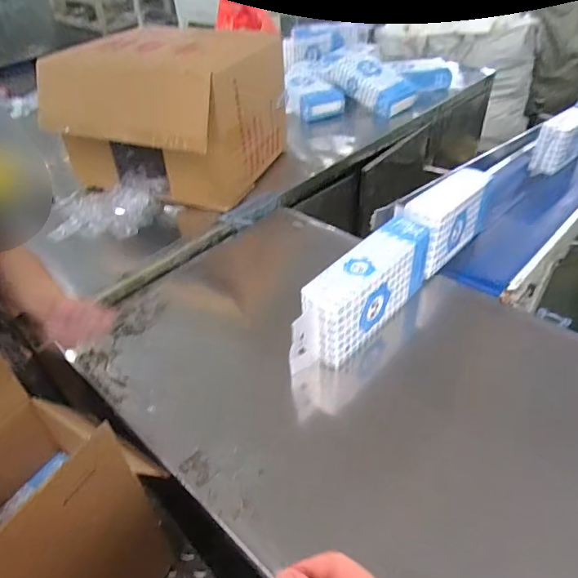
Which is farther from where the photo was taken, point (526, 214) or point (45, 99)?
point (526, 214)

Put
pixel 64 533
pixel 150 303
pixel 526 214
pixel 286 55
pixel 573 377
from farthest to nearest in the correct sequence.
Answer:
pixel 286 55, pixel 526 214, pixel 150 303, pixel 573 377, pixel 64 533

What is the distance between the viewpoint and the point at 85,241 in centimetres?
130.2

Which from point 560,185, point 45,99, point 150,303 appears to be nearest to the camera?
point 150,303

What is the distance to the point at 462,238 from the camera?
1.15 m

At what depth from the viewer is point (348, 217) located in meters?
1.72

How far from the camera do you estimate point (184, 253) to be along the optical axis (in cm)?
120.1

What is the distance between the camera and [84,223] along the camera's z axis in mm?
1337

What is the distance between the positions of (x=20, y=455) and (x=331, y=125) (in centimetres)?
168.3

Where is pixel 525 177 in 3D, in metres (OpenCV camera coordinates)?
(0.828, -0.390, 1.591)

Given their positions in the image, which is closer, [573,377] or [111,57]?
[573,377]

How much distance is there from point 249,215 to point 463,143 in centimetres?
158.3

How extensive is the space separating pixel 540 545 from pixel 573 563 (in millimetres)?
41

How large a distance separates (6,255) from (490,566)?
95.6 centimetres

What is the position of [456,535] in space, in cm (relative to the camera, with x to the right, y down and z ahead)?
(23.5, 34.6, 63.6)

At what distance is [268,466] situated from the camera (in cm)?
74.3

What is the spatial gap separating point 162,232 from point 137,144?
323 mm

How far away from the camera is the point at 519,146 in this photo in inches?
65.24

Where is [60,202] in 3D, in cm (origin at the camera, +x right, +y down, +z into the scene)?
(-74.6, -28.3, 148.1)

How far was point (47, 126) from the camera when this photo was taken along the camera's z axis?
133.4cm

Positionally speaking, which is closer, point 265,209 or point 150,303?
point 150,303

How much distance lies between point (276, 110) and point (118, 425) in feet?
3.51

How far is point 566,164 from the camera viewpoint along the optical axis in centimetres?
168.8
